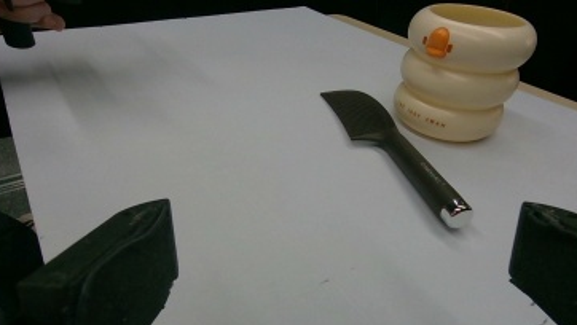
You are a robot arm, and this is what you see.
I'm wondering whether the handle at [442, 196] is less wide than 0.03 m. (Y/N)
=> Y.
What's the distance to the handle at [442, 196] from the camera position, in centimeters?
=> 22.7 cm.
